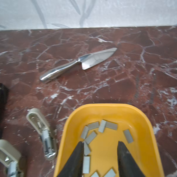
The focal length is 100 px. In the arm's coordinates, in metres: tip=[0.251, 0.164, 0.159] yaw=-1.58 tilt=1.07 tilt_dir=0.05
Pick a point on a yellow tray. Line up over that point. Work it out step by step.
Yellow tray: at (107, 105)
Going straight down, the gripper lands at: (106, 154)
Gap right in the picture: about 0.009 m
Gap up in the picture: about 0.079 m
Picture right, in the arm's axes = (cos(yaw), sin(yaw)) = (cos(-1.58), sin(-1.58)) = (-0.009, -1.000)
Picture up, in the arm's axes = (-sin(yaw), cos(yaw)) = (1.000, -0.009)
Move = gap right * picture right + gap up * picture up = 0.009 * (-0.009, -1.000) + 0.079 * (1.000, -0.009) = (0.079, -0.010) m
Target = tip + move = (0.251, 0.164) + (0.079, -0.010) = (0.330, 0.154) m
Distance to move = sqrt(0.079^2 + (-0.010)^2) = 0.080 m
Lined up already (within 0.02 m)? 0.080 >= 0.02, so no
